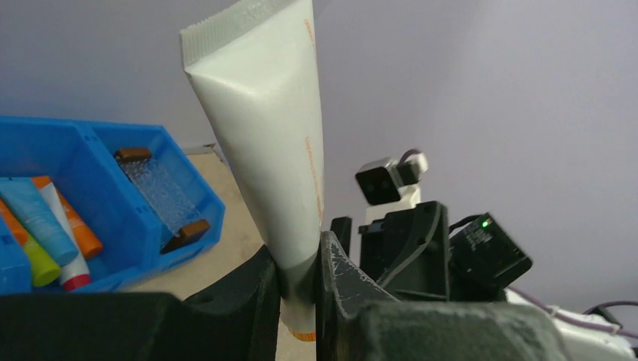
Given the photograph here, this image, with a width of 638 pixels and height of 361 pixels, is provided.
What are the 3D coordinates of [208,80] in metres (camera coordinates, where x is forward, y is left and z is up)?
(0.061, 0.022, 0.020)

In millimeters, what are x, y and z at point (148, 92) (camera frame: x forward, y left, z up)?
(592, 324, 169)

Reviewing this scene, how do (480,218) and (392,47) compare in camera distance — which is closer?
(480,218)

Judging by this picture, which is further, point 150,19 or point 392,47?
point 392,47

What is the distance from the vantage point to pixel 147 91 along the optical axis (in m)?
0.59

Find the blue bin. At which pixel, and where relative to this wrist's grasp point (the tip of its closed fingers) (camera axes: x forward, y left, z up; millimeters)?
[150, 226], offset (282, 224, -33)

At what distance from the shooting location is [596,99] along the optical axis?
0.62 meters

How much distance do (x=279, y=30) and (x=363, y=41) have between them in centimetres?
76.1

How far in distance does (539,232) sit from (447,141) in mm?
278

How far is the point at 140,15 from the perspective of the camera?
46.1 cm

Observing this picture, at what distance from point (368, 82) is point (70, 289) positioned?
2.220 feet

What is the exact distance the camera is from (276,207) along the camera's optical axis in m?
0.09

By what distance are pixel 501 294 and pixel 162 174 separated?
1.804 feet

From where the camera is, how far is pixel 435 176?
2.460 feet

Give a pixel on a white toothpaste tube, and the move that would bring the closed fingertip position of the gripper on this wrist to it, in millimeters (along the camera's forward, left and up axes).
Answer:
(264,150), offset (-73, 6, 33)

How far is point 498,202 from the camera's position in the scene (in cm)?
71.0

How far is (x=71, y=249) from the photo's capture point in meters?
0.39

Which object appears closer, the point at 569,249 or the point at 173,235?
the point at 173,235

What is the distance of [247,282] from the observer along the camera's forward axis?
3.44 inches
